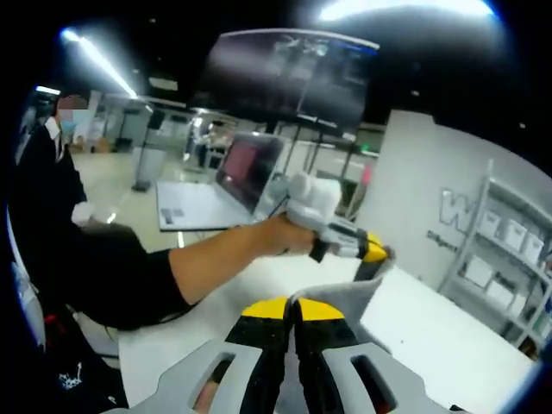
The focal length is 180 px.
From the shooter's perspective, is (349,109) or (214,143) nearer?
(349,109)

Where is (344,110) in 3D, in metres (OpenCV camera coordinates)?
(0.147, -0.271, 0.400)

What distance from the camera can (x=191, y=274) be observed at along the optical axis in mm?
249

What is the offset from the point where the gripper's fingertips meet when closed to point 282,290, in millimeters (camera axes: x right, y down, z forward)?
(-25, 144, 335)

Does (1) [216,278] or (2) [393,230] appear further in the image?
(2) [393,230]

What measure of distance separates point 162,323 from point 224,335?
119 mm

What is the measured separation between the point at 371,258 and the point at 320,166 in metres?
4.218

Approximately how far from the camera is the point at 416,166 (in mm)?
2093

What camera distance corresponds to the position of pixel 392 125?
229.2 centimetres

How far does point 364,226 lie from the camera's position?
269.6cm

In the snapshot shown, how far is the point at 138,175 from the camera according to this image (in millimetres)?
2554

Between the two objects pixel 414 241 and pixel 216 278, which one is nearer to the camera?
pixel 216 278

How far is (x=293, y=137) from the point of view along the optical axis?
5.034m

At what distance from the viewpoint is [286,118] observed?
460mm

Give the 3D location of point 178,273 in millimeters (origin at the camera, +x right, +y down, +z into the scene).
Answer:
(-171, 91, 239)

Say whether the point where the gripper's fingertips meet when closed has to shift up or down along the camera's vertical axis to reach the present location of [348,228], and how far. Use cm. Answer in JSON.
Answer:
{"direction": "up", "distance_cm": 3.3}

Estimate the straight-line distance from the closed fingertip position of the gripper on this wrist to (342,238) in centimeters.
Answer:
16.8

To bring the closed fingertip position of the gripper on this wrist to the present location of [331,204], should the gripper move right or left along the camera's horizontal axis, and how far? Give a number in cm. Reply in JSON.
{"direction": "right", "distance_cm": 5.0}

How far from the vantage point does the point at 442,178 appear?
182.4cm

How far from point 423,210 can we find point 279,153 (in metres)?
2.489

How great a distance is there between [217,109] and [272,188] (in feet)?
6.299

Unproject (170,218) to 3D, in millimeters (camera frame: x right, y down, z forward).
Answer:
(-272, 6, 362)

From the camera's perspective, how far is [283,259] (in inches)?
24.96

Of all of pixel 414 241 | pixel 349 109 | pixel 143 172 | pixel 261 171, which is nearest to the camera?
pixel 349 109

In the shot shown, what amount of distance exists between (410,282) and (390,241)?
1871 mm

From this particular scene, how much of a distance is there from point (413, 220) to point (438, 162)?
0.935m

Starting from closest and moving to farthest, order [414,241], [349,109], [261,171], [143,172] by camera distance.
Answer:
[349,109], [261,171], [414,241], [143,172]
